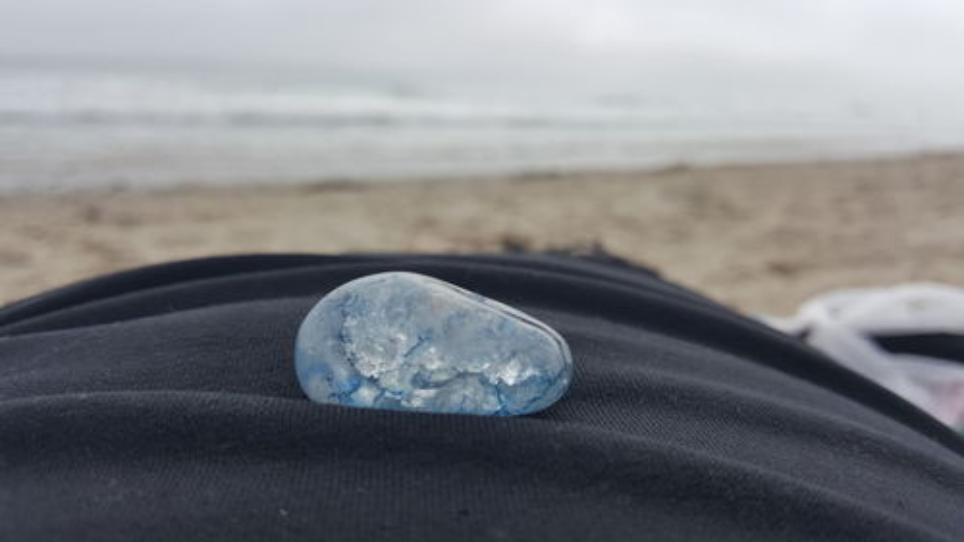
> How much length does the smooth blue stone at (428, 350) have? Reply in plain English.
Probably 1.1 inches.
